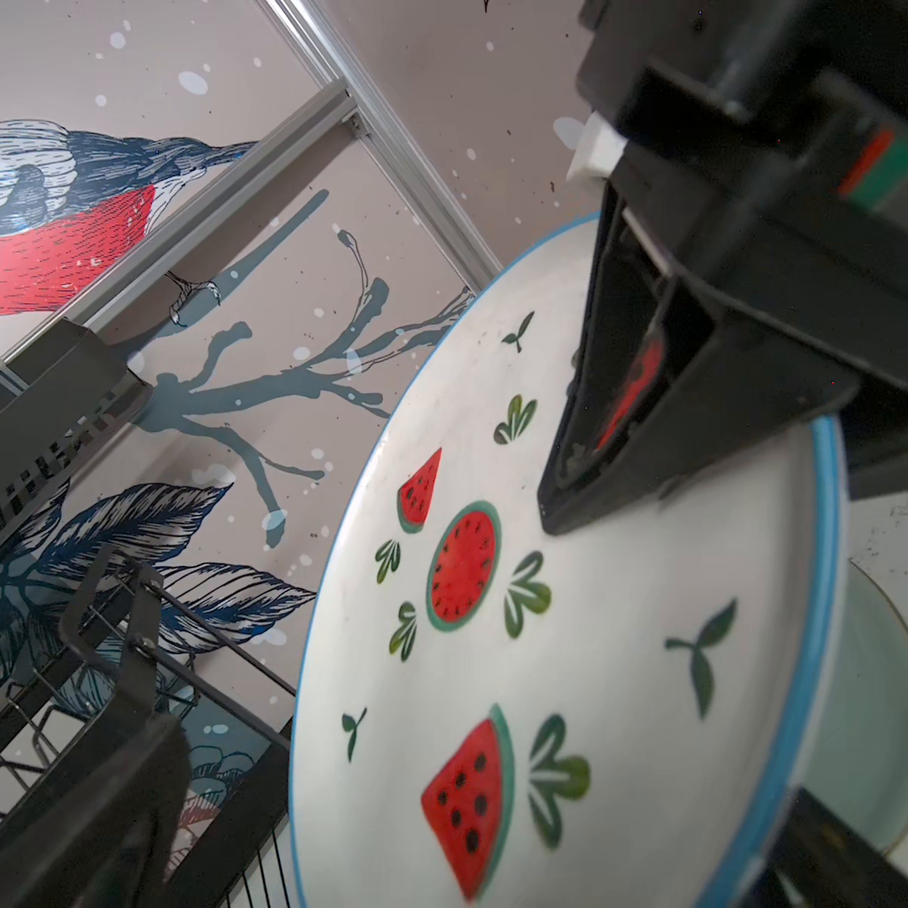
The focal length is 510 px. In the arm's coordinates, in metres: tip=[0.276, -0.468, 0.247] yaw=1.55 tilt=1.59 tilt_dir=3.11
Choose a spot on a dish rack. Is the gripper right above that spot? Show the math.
Dish rack: at (54, 827)
Going straight down, the gripper lands at: (528, 826)
Offset right in the picture ≈ -0.032 m
Offset up in the picture ≈ -0.021 m
Picture right, in the arm's axes = (cos(yaw), sin(yaw)) = (cos(1.55), sin(1.55)) = (0.021, 1.000)
Picture up, in the arm's axes = (-sin(yaw), cos(yaw)) = (-1.000, 0.021)
Move = offset right × picture right + offset up × picture up = -0.032 × (0.021, 1.000) + (-0.021) × (-1.000, 0.021) = (0.020, -0.032) m
Goal = tip + move = (0.276, -0.468) + (0.020, -0.032) = (0.296, -0.500) m
Distance to move = √(0.020² + (-0.032)²) = 0.038 m
Lined up (within 0.02 m)? 0.038 ≥ 0.02, so no
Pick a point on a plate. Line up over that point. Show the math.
Plate: at (558, 716)
Going straight down, the gripper lands at: (528, 826)
Offset right in the picture ≈ 0.015 m
Offset up in the picture ≈ 0.013 m
Picture right, in the arm's axes = (cos(yaw), sin(yaw)) = (cos(1.55), sin(1.55)) = (0.021, 1.000)
Picture up, in the arm's axes = (-sin(yaw), cos(yaw)) = (-1.000, 0.021)
Move = offset right × picture right + offset up × picture up = 0.015 × (0.021, 1.000) + 0.013 × (-1.000, 0.021) = (-0.013, 0.015) m
Goal = tip + move = (0.276, -0.468) + (-0.013, 0.015) = (0.263, -0.453) m
Distance to move = √((-0.013)² + 0.015²) = 0.01985 m
Lined up to begin with (within 0.02 m)? 0.01985 < 0.02, so yes
